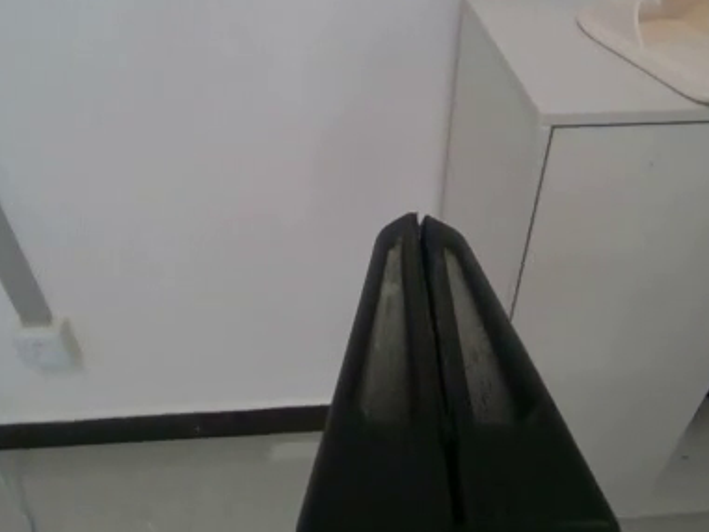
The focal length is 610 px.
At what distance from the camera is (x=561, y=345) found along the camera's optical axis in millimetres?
570

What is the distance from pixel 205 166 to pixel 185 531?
57.2 centimetres

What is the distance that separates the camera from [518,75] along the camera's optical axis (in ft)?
1.47

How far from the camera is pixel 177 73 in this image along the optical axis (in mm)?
645

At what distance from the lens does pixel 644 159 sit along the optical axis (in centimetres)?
43.8

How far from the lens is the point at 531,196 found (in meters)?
0.45

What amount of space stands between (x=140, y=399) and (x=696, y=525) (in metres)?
0.92

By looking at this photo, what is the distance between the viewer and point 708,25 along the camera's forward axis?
0.47 meters

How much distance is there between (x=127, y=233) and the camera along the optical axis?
0.76m

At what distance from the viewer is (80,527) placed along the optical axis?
93.2 centimetres

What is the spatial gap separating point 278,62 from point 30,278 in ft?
1.41

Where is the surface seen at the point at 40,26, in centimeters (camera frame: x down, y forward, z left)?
(-23.6, 60.3, 31.0)

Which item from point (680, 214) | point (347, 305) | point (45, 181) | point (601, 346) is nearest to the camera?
point (680, 214)

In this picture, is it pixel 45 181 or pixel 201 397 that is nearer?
pixel 45 181

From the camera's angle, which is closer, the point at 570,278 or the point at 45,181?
the point at 570,278

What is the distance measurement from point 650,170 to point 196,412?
0.79m

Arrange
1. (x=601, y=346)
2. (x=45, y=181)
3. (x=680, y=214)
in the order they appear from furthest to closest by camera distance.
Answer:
(x=45, y=181) → (x=601, y=346) → (x=680, y=214)

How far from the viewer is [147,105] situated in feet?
2.17

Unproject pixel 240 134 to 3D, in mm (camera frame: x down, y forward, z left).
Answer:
(-150, 696, 129)

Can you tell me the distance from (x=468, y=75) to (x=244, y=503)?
2.393 ft

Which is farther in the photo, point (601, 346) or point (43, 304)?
point (43, 304)

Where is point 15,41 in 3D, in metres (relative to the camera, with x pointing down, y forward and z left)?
(-0.224, 0.609, 0.338)

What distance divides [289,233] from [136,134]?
21.7 cm
